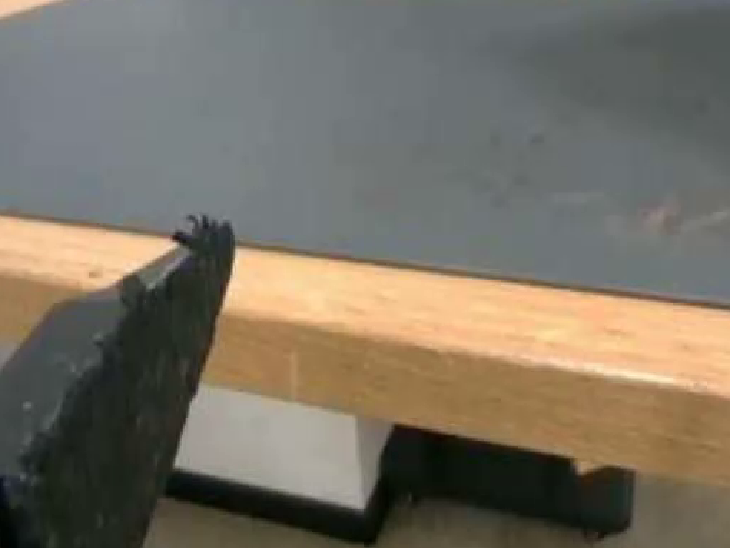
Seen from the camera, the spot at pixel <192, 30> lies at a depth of 0.502 m.
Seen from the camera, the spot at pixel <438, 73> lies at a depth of 0.374 m.
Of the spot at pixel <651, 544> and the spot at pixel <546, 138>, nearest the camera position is the spot at pixel <546, 138>.
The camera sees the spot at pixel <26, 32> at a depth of 0.527 m.
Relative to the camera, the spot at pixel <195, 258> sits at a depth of 0.117 m.
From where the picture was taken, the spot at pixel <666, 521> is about 1.149 m away.
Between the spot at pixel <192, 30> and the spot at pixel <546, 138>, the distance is 0.299 m.
